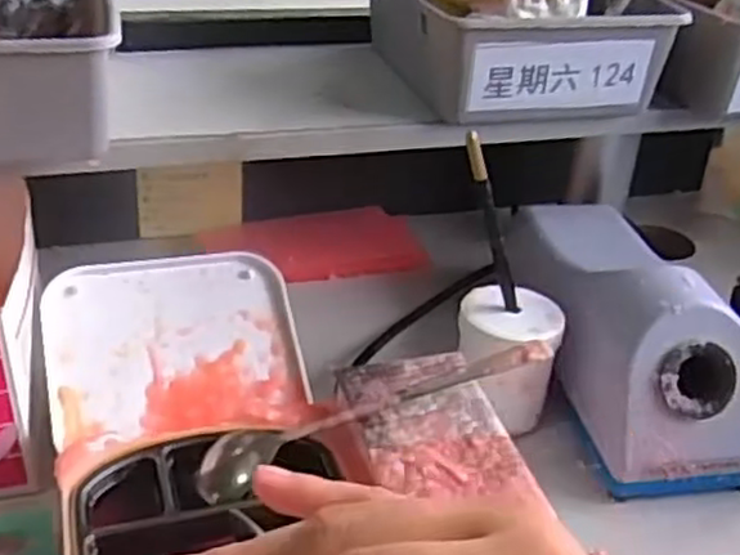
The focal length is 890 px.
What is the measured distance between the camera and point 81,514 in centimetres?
36.0

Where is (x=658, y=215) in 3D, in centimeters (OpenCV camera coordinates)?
(26.2, -5.6, 80.1)

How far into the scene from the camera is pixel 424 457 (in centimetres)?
37.8

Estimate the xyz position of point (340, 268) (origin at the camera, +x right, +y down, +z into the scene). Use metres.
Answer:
(-0.021, -0.006, 0.641)

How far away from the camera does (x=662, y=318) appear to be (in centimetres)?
44.5

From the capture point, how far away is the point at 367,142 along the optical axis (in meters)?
0.514

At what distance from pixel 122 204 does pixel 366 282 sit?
7.43 inches

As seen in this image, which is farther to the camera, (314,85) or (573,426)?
(314,85)

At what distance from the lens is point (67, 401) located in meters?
0.431

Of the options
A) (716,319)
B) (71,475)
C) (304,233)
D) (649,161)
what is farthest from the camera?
(649,161)

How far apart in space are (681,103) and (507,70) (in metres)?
0.138

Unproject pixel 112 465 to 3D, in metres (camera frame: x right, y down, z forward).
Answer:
(-0.111, 0.081, 0.383)

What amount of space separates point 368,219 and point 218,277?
0.248 metres

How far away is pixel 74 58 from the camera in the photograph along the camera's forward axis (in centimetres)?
42.2

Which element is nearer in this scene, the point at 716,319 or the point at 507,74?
the point at 716,319

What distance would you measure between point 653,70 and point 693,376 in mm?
198

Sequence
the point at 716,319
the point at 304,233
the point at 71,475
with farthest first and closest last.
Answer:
the point at 304,233
the point at 716,319
the point at 71,475

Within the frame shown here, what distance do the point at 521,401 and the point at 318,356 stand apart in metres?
0.130

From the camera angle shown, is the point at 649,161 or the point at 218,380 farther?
the point at 649,161

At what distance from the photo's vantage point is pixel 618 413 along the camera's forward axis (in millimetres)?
449

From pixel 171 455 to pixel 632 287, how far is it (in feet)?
0.822

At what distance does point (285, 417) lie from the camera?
0.412m

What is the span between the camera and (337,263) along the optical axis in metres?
0.649
